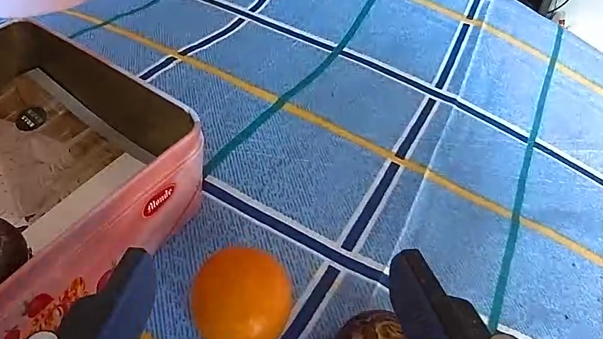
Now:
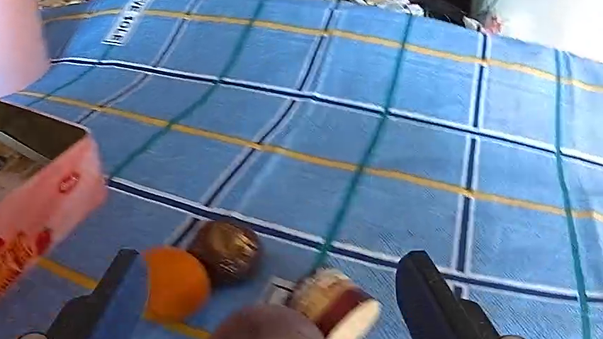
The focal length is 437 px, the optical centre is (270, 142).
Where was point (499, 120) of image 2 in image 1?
out of view
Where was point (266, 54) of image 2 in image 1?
[399, 30]
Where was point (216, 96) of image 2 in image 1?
[335, 71]
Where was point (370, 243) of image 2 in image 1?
[533, 328]
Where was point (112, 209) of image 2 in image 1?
[205, 230]
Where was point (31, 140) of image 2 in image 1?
[84, 92]
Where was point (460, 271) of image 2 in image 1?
out of view
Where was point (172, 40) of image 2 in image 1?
out of view
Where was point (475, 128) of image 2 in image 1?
out of view
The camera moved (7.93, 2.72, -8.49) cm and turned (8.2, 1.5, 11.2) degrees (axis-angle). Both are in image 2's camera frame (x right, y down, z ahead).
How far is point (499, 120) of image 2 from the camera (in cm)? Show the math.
Same point in image 1: out of view, so can't triangulate
Estimated depth ≈ 33.5 cm
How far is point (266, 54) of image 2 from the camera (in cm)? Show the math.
Same point in image 1: (399, 30)
Lens distortion: too large to triangulate
Estimated depth ≈ 41.4 cm
